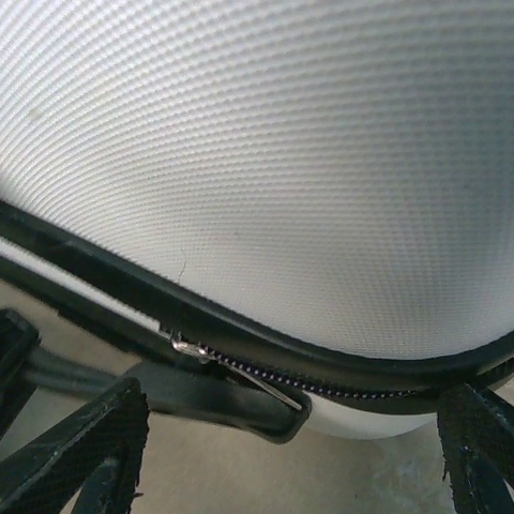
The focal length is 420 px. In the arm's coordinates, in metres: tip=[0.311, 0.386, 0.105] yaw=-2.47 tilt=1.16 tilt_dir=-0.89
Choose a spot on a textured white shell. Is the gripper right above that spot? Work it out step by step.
Textured white shell: pixel (317, 161)
Where the gripper would land: (291, 397)
Error right in the picture ≈ 0.006 m
Error up in the picture ≈ 0.013 m
Picture right, in the arm's axes = (cos(yaw), sin(yaw)) = (cos(-2.47), sin(-2.47)) = (-0.783, -0.622)
Picture up, in the arm's axes = (-sin(yaw), cos(yaw)) = (0.622, -0.783)
Move = error right × picture right + error up × picture up = 0.006 × (-0.783, -0.622) + 0.013 × (0.622, -0.783) = (0.003, -0.014) m
Target = tip + move = (0.311, 0.386) + (0.003, -0.014) = (0.314, 0.372) m
Distance to move = √(0.003² + (-0.014)²) = 0.014 m
Lined up (within 0.02 m)? 0.014 < 0.02, so yes
